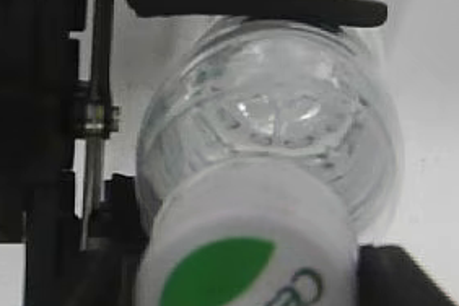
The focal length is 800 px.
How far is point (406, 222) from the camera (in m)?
0.282
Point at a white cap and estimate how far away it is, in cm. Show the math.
Pixel: (244, 293)
Opposite edges: (137, 281), (355, 286)
Span in pixels = √((355 − 137)² + (286 − 281)²) = 218 px
Actual span ≈ 3.0 cm
Distance = focal length × actual span / span in pixels = 800 × 3.0 / 218 = 11.0 cm
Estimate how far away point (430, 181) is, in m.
0.277
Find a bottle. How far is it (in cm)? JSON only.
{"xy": [266, 244], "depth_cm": 10.6}
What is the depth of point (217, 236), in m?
0.106
